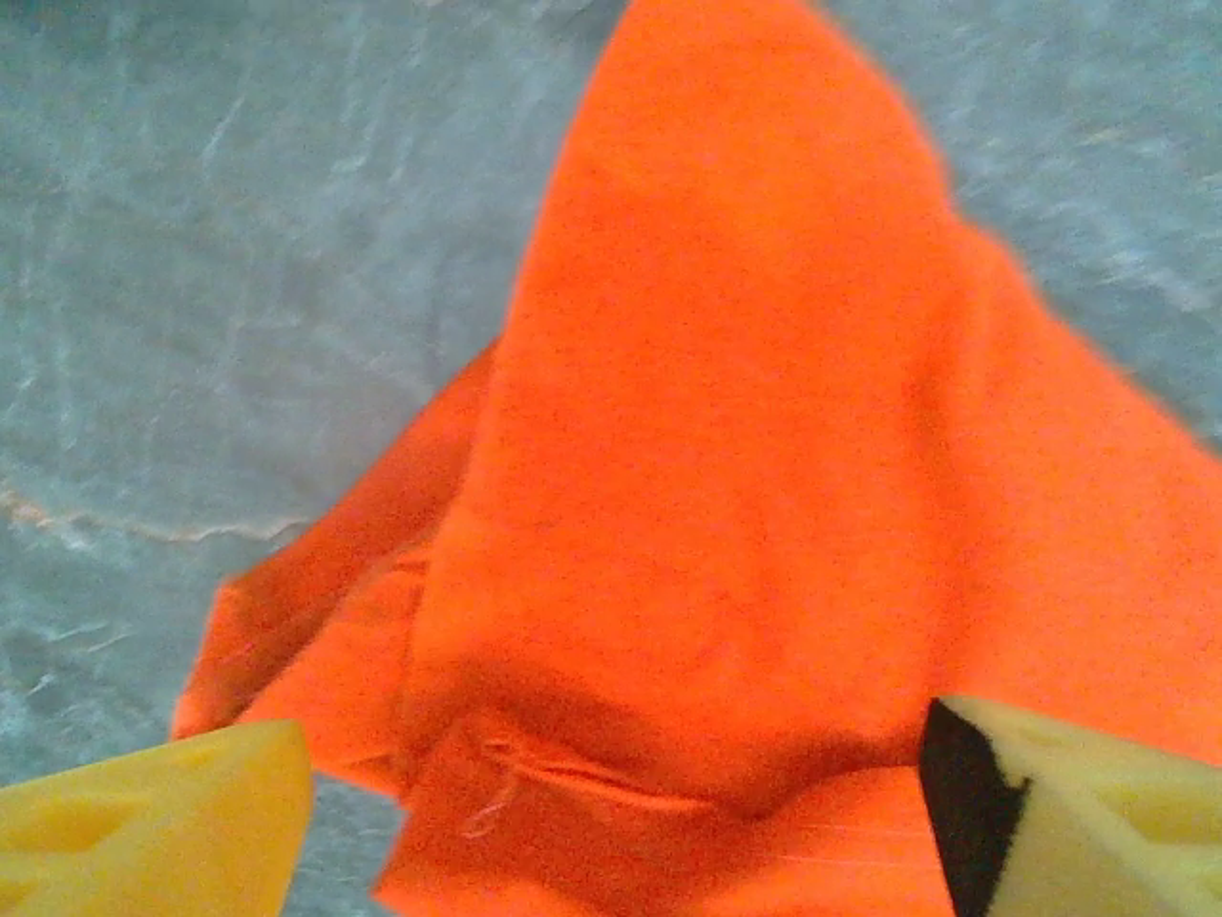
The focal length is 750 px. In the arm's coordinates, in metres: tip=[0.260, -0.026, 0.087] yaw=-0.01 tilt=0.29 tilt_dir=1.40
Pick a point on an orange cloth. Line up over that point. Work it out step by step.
Orange cloth: at (778, 476)
Going straight down, the gripper lands at: (599, 580)
Offset right in the picture ≈ 0.037 m
Offset up in the picture ≈ 0.020 m
Picture right, in the arm's axes = (cos(yaw), sin(yaw)) = (cos(-0.01), sin(-0.01)) = (1.000, -0.010)
Picture up, in the arm's axes = (-sin(yaw), cos(yaw)) = (0.010, 1.000)
Move = offset right * picture right + offset up * picture up = 0.037 * (1.000, -0.010) + 0.020 * (0.010, 1.000) = (0.037, 0.020) m
Target = tip + move = (0.260, -0.026) + (0.037, 0.020) = (0.297, -0.006) m
Length of the move = sqrt(0.037^2 + 0.020^2) = 0.042 m
Lined up already (within 0.02 m)? 0.042 >= 0.02, so no
